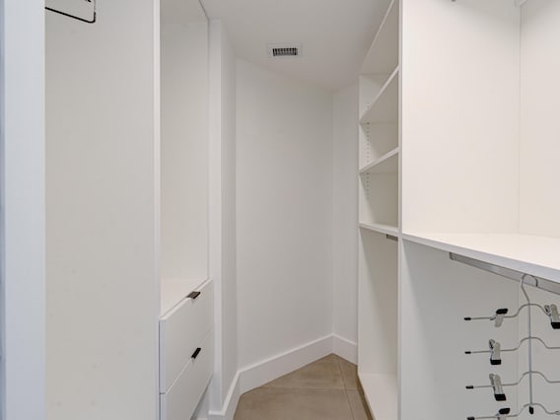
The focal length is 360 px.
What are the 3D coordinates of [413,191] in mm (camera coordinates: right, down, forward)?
(520, -71, 1414)

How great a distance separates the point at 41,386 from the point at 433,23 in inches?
64.3

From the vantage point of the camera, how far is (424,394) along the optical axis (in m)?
1.44

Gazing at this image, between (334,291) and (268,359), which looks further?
(334,291)

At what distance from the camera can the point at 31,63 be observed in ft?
1.42

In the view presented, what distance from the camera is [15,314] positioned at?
1.34 ft

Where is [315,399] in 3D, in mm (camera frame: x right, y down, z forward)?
(229, 1247, 2361)

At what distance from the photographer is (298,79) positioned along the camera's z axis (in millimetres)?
2858

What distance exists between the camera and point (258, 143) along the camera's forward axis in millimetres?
2611

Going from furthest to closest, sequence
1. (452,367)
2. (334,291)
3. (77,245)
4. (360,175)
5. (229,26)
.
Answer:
(334,291)
(360,175)
(229,26)
(452,367)
(77,245)

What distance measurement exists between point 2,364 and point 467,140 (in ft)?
4.95

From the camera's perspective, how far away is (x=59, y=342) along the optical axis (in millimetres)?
1204

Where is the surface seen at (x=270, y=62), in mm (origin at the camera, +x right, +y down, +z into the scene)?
(-68, -1044, 2534)

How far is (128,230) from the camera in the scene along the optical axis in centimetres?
122

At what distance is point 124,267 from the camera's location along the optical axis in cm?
123

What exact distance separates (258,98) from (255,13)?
2.41 ft

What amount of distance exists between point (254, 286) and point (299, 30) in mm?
1700

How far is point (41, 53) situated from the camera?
1.50ft

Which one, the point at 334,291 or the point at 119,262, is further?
the point at 334,291

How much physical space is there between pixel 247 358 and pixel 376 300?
975 mm

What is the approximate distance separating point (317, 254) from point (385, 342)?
2.88ft

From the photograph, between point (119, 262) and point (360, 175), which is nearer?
point (119, 262)

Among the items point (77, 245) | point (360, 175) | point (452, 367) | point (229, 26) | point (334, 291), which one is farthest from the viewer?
point (334, 291)
